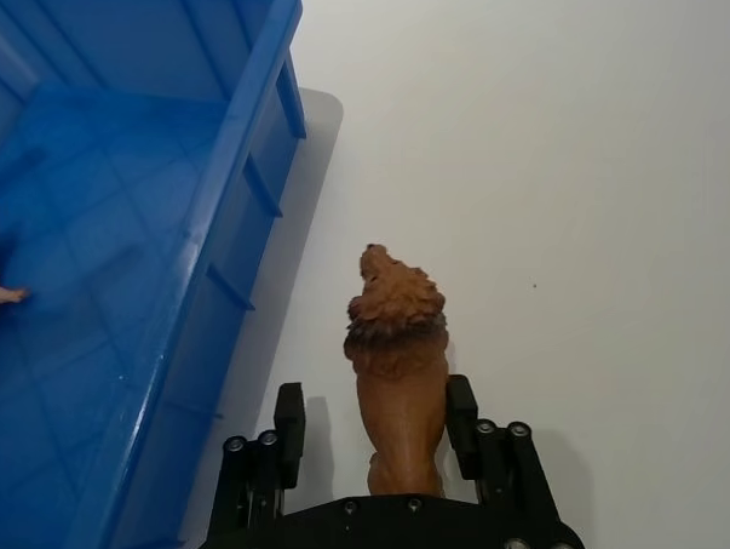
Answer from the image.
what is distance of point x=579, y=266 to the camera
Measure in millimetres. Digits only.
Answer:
213
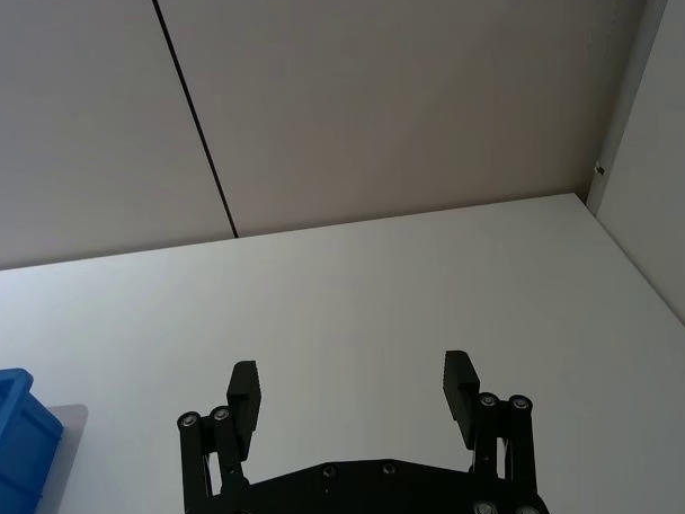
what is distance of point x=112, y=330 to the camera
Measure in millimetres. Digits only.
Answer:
458
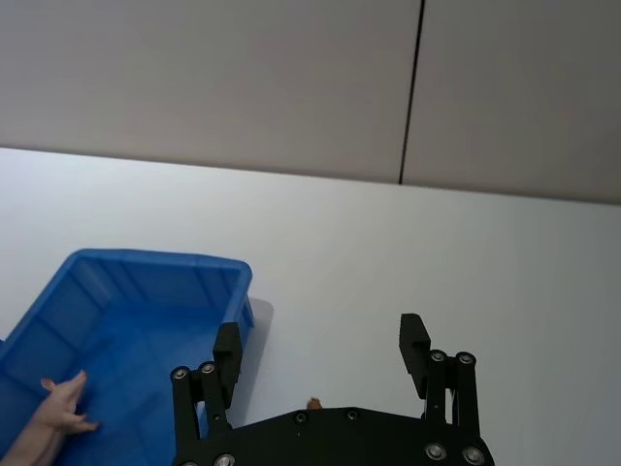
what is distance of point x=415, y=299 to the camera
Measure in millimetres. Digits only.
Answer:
386
